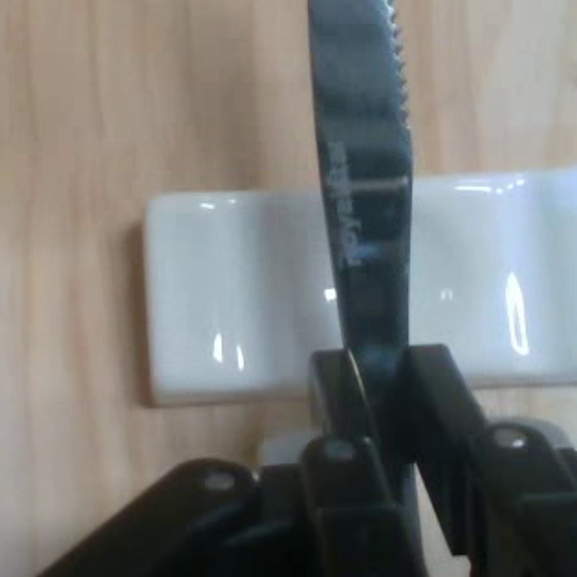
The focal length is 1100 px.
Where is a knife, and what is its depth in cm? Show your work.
Pixel: (359, 87)
Edges: (314, 100), (405, 90)
Size in the image = √((405 - 314)² + (100 - 90)²) = 92 px
Real size ≈ 1.4 cm
Depth = focal length · real size / size in the image = 1100 · 1.4 / 92 = 16.7 cm
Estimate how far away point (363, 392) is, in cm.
16.9
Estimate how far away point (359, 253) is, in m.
0.179
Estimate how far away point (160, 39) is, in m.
0.267
